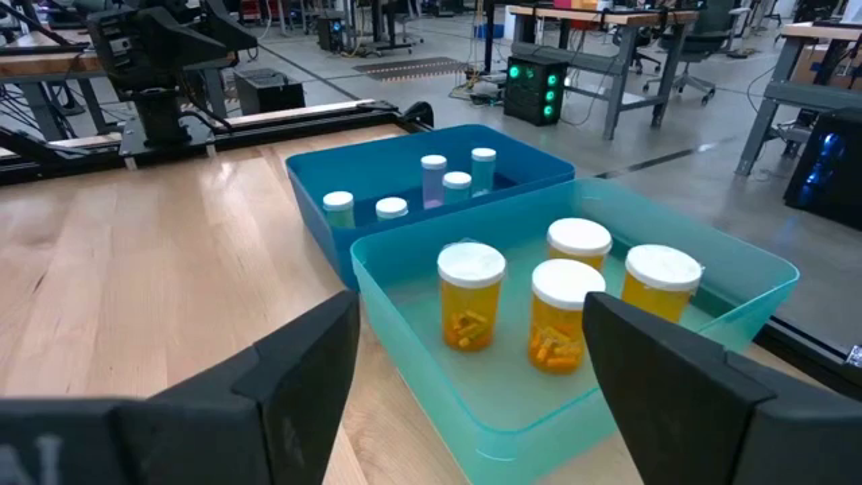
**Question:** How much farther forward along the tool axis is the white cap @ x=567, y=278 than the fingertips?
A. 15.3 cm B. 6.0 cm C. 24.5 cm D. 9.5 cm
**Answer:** A

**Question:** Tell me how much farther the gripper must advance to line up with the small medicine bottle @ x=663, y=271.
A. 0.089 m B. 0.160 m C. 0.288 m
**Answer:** B

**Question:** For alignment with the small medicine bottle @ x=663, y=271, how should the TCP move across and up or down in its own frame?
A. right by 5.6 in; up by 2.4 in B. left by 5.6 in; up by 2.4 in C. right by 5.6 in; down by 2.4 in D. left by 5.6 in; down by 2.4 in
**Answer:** C

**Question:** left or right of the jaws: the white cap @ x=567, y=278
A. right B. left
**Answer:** A

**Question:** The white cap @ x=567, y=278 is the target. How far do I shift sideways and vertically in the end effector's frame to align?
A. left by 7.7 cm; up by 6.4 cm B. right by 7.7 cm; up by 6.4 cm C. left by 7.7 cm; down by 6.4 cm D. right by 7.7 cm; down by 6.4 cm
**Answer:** D

